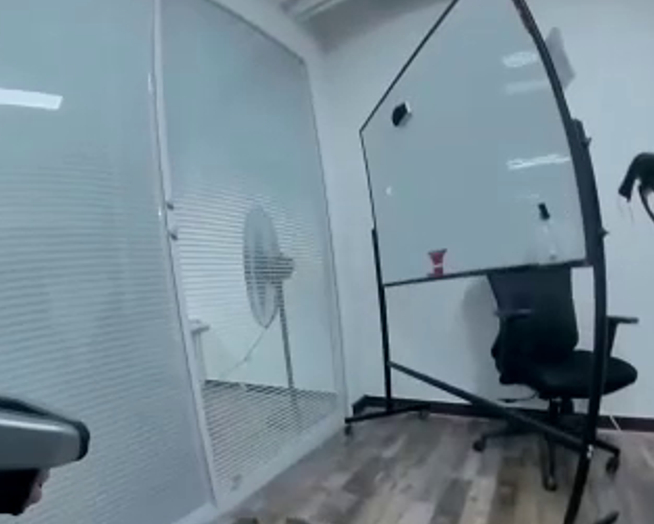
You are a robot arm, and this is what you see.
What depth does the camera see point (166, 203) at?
1.034 meters
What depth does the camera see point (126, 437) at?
0.728 meters
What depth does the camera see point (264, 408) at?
1.240 meters
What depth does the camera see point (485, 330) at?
1.747 meters
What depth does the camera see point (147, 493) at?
0.719 meters
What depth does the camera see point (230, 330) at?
1.173 meters
